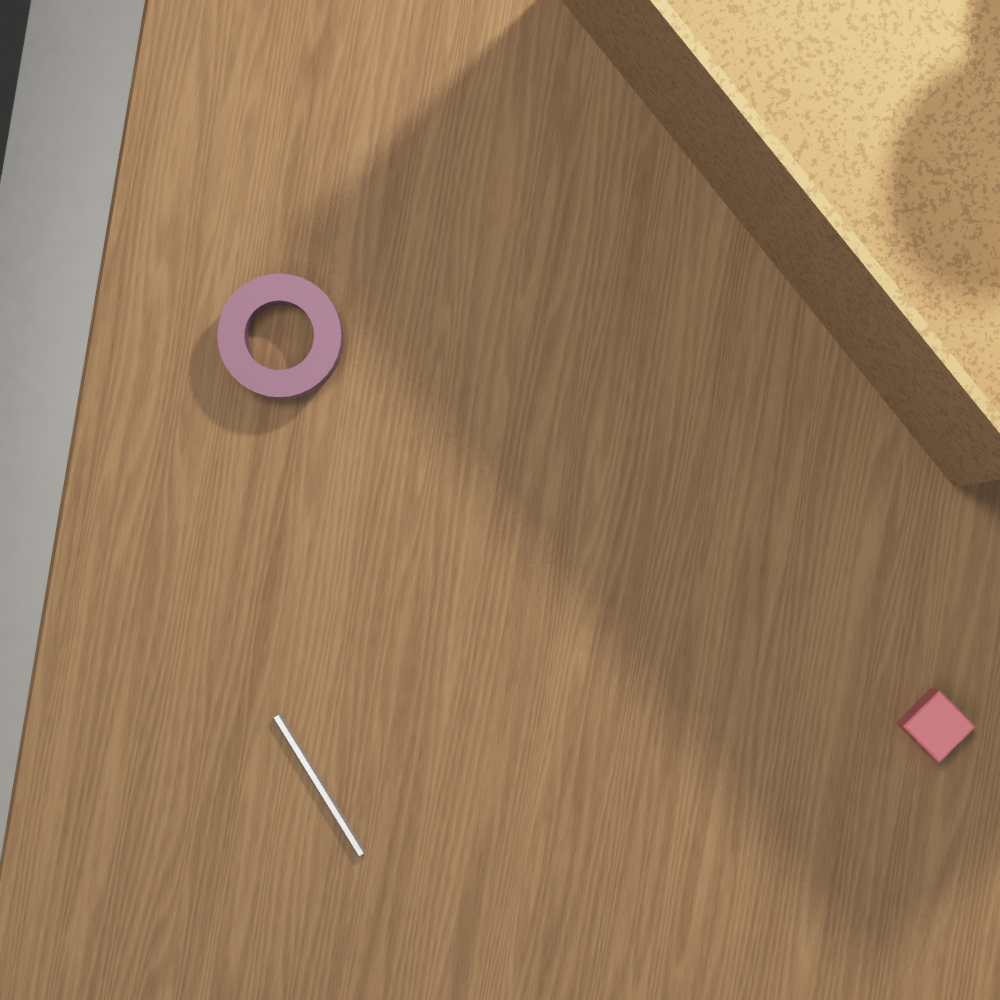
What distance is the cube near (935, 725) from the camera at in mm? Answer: Around 1121 mm.
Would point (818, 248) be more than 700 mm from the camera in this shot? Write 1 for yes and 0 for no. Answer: 1
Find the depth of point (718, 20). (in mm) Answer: Around 1150 mm.
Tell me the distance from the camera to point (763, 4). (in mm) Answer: Around 1150 mm.
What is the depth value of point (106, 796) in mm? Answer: Around 1144 mm.
